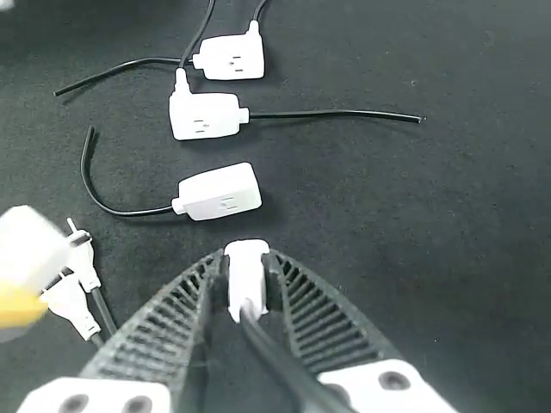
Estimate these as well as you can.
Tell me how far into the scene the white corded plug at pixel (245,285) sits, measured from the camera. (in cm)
12.0 centimeters
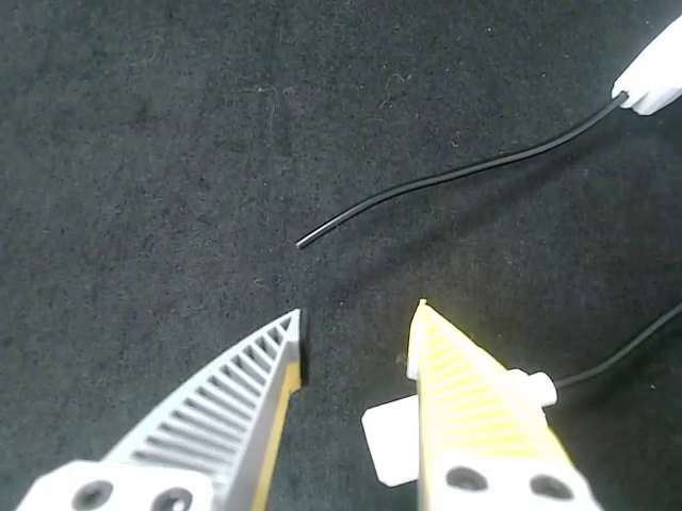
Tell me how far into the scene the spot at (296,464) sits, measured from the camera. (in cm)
15.6 centimeters
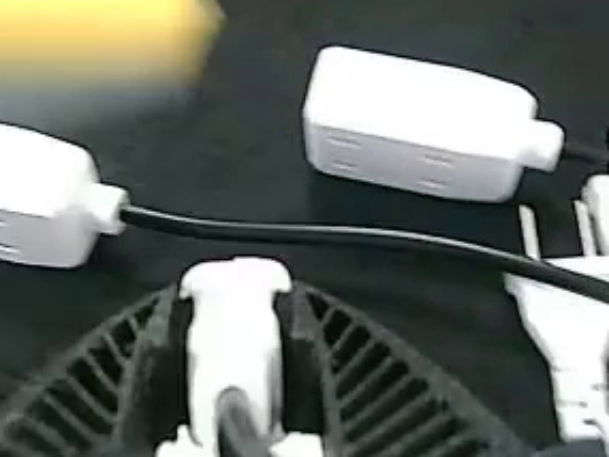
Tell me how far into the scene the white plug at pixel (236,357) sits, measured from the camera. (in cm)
12.3 centimeters
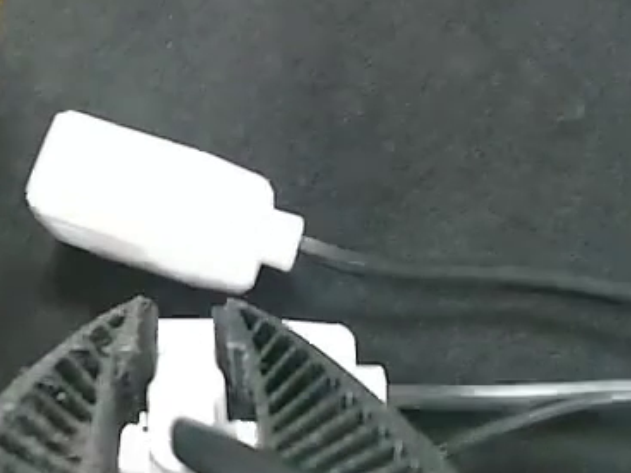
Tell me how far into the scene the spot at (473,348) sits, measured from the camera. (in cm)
17.7 centimeters
